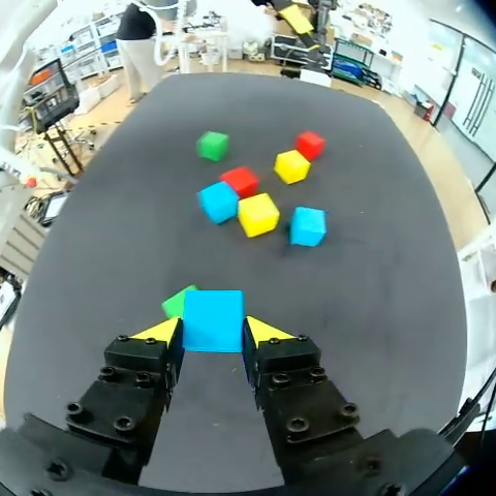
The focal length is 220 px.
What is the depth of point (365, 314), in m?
0.187
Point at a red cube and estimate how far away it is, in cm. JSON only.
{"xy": [240, 178], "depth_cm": 24.2}
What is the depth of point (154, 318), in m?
0.197
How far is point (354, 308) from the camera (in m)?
0.192
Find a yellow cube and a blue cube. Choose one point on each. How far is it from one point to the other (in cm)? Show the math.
Yellow cube: at (258, 214), depth ≈ 21.6 cm
Blue cube: at (212, 317), depth ≈ 10.2 cm
Difference across the image ≈ 7.7 cm
Depth difference = 21.6 - 10.2 = 11.4 cm
Distance = √(difference across the image² + depth difference²) = √(7.7² + 11.4²) = 13.8 cm
